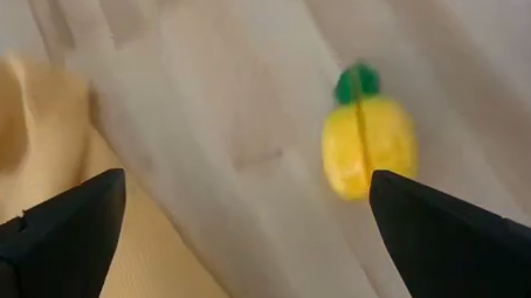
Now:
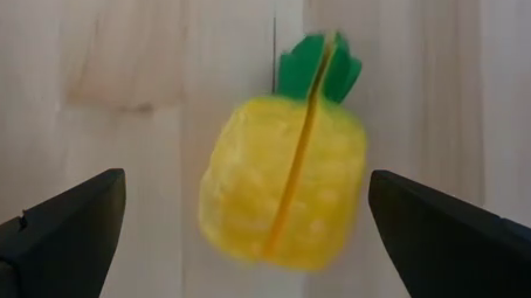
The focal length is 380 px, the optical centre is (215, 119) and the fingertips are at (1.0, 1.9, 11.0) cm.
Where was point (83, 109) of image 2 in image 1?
[248, 169]
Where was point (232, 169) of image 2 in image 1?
[333, 150]
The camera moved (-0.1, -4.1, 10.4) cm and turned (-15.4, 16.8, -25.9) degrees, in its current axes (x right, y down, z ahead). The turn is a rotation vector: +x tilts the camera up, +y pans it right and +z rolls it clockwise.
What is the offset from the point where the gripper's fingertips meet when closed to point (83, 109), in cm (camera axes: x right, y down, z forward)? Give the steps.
In image 1: (248, 169)
Lens distortion: small
Corrected for the turn = (248, 169) rotated by (15.4, -16.8, 25.9) degrees = (136, 53)
Parallax in y = 53 - 109 = -56 px
Pixels from centre = 53 - 119 = -66 px
Depth = (focal length · move down - pixels from centre · move ahead) / parallax = (380 · (-4.1) - (-66) · 10.4) / (-56) = (-1558 - (-686.4)) / (-56) = -871.6 / (-56) = 15.6 cm
Right of the camera = (x - centre x) · depth / focal length = (83 - 215) · 15.6 / 380 = -5.4 cm
Down from the camera = (y - centre y) · depth / focal length = (109 - 119) · 15.6 / 380 = -0.4 cm
Offset = (right, down, depth) - fingertips = (-5.4, -0.4, 15.6) - (1.0, 1.9, 11.0) = (-6.4, -2.3, 4.6) cm
Is that point where the fingertips would close? no
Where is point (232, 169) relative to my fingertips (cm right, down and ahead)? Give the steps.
In image 1: (333, 150)
Lens distortion: small
Corrected for the turn = (333, 150) rotated by (15.4, -16.8, 25.9) degrees = (219, 73)
Parallax in y = 73 - 169 = -96 px
Pixels from centre = 73 - 119 = -46 px
Depth = (focal length · move down - pixels from centre · move ahead) / parallax = (380 · (-4.1) - (-46) · 10.4) / (-96) = (-1558 - (-478.4)) / (-96) = -1079.6 / (-96) = 11.2 cm
Right of the camera = (x - centre x) · depth / focal length = (232 - 215) · 11.2 / 380 = 0.5 cm
Down from the camera = (y - centre y) · depth / focal length = (169 - 119) · 11.2 / 380 = 1.5 cm
Offset = (right, down, depth) - fingertips = (0.5, 1.5, 11.2) - (1.0, 1.9, 11.0) = (-0.5, -0.4, 0.2) cm
Is that point where the fingertips would close? yes
